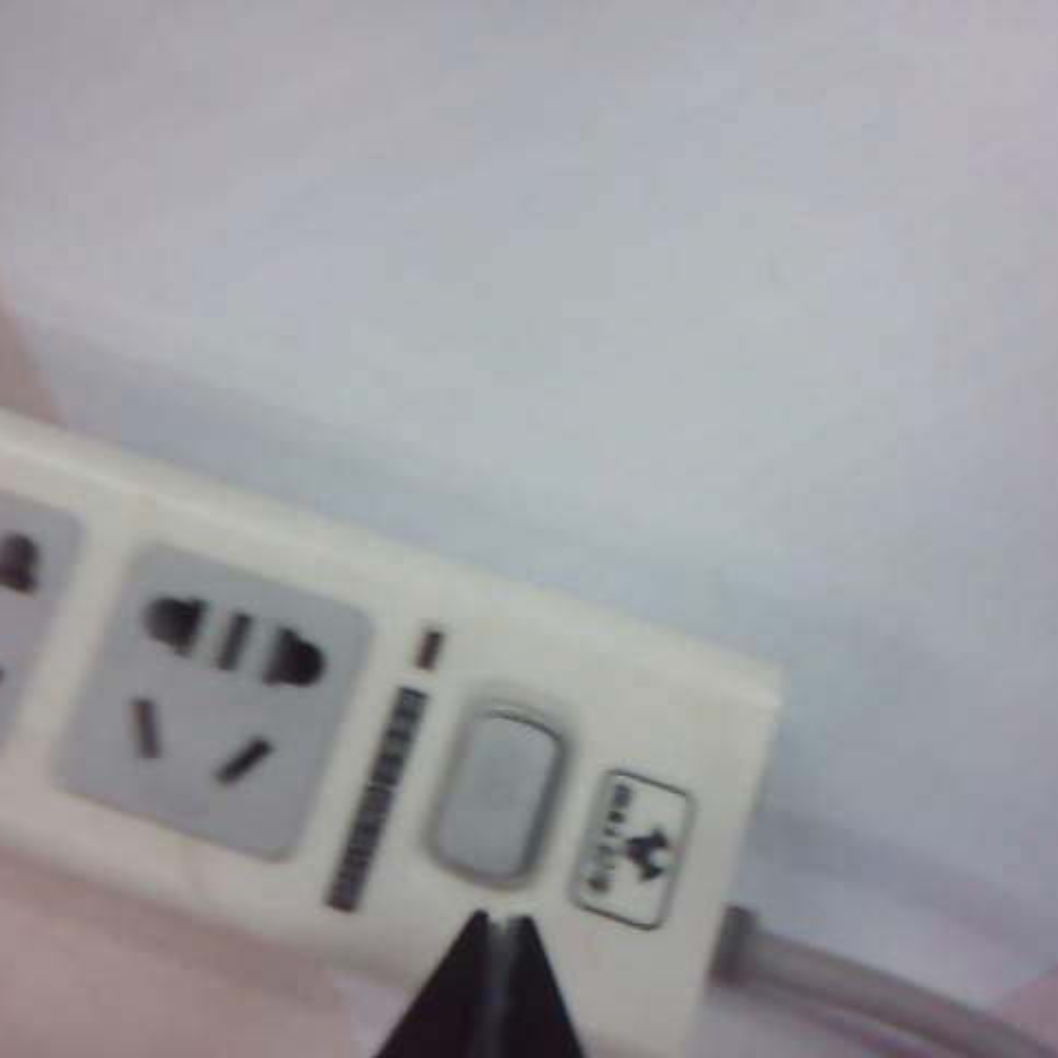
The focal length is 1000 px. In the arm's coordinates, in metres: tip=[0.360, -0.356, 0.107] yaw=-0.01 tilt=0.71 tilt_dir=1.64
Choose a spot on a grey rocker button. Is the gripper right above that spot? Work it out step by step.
Grey rocker button: pixel (488, 796)
Where the gripper would land: (542, 879)
Offset right in the picture: about -0.007 m
Offset up in the picture: about 0.010 m
Picture right, in the arm's axes = (cos(yaw), sin(yaw)) = (cos(-0.01), sin(-0.01)) = (1.000, -0.010)
Picture up, in the arm's axes = (-sin(yaw), cos(yaw)) = (0.010, 1.000)
Move = offset right * picture right + offset up * picture up = -0.007 * (1.000, -0.010) + 0.010 * (0.010, 1.000) = (-0.007, 0.010) m
New position = tip + move = (0.360, -0.356) + (-0.007, 0.010) = (0.353, -0.346) m
Distance to move = sqrt((-0.007)^2 + 0.010^2) = 0.012 m
Lined up (within 0.02 m)? 0.012 < 0.02, so yes
